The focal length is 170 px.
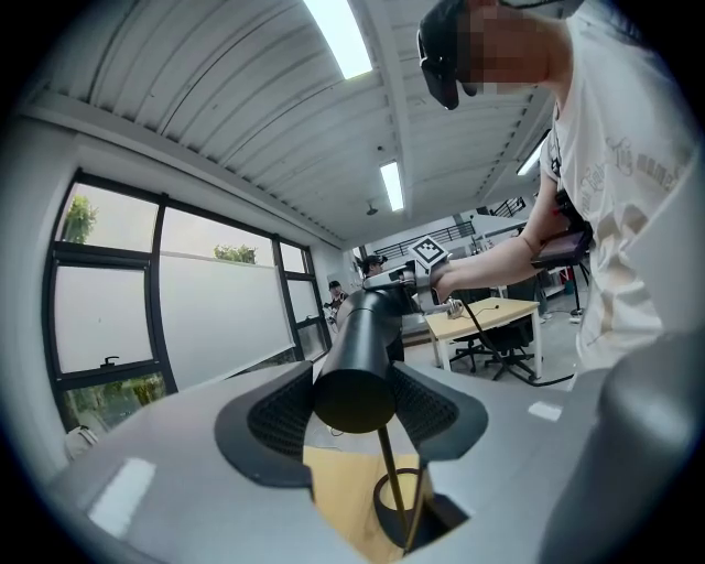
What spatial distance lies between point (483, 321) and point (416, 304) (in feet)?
4.602

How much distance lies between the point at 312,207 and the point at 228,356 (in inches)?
96.38

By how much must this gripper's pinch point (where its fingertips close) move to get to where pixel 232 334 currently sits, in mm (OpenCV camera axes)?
(-1273, 515, 1423)

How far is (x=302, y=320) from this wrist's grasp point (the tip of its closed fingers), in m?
2.857

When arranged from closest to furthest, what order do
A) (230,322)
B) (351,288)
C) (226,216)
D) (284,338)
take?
(230,322) → (226,216) → (284,338) → (351,288)

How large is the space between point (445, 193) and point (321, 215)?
2637mm

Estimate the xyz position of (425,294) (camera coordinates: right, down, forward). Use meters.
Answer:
(0.152, 0.026, 0.320)

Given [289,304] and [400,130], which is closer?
[400,130]

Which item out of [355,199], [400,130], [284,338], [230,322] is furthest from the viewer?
[355,199]

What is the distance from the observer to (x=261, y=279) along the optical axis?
216.2 cm

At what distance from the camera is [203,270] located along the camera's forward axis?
1.383 meters

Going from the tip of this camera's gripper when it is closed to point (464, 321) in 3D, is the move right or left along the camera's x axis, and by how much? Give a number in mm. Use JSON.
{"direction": "right", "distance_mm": 1102}

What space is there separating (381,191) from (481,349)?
290.2cm

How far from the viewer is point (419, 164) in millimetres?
2101

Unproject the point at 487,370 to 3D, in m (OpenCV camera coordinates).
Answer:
(1.741, 1.137, 1.621)

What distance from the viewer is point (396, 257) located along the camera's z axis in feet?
22.227

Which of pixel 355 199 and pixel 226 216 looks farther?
pixel 355 199

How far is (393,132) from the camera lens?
4.903ft

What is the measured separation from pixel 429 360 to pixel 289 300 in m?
2.491

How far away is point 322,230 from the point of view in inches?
134.77

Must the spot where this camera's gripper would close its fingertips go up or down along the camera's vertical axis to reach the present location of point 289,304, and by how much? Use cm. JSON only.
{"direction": "down", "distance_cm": 30.4}

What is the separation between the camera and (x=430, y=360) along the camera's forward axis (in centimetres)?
247.6

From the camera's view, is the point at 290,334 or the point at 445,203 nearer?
the point at 290,334

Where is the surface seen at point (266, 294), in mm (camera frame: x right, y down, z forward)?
(-1173, 181, 2163)

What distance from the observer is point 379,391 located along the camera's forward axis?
94 millimetres

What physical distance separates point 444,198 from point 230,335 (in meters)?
4.526

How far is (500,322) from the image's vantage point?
113.0 cm
